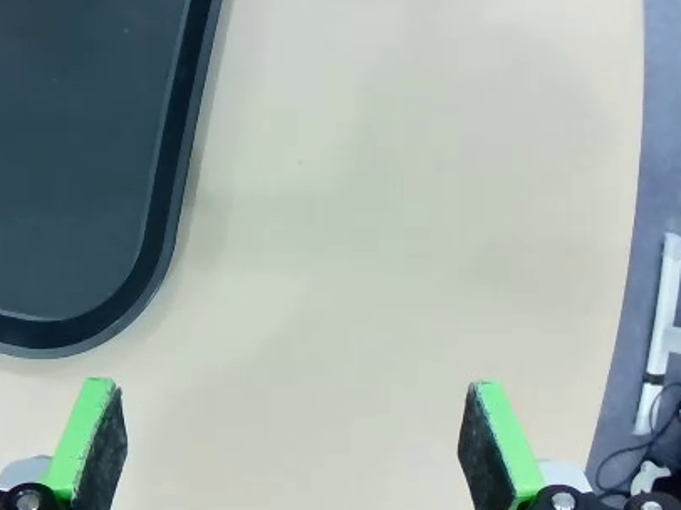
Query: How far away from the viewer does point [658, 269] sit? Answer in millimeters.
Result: 1326 mm
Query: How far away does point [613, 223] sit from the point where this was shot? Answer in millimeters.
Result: 311 mm
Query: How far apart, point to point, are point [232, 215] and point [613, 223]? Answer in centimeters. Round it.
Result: 20 cm
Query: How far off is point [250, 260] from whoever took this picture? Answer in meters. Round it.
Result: 0.27 m
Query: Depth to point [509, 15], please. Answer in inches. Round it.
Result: 11 in
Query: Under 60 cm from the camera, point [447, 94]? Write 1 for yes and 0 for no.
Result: 1
